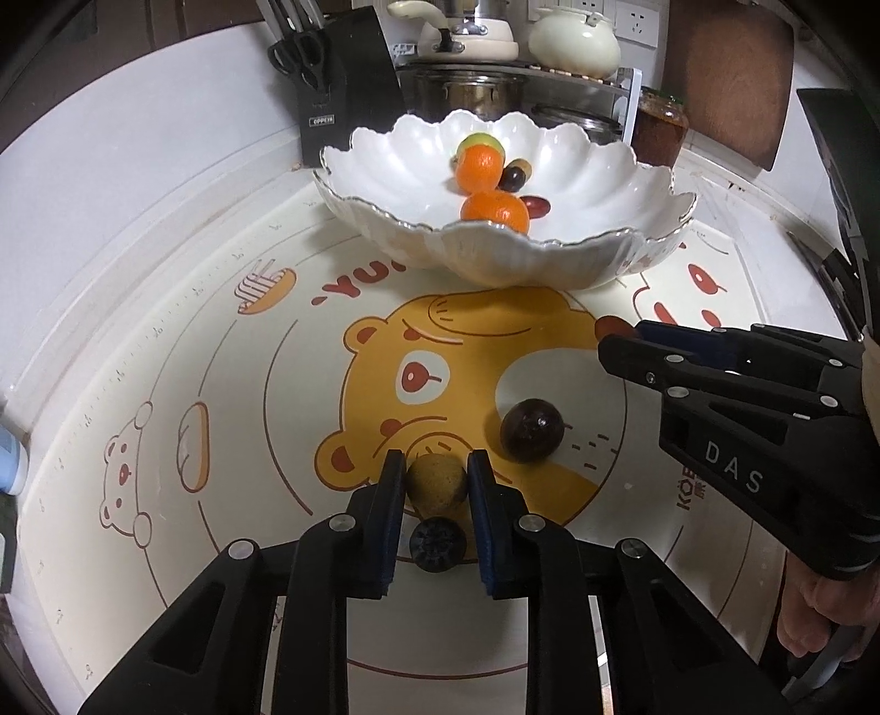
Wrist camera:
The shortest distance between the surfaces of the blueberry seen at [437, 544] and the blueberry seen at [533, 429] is 4 centimeters.
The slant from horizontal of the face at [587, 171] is 50°.
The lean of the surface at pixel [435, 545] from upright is 82°.
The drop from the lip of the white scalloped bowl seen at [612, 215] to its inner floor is 6 centimeters.
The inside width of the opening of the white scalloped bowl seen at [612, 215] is 28 centimeters.
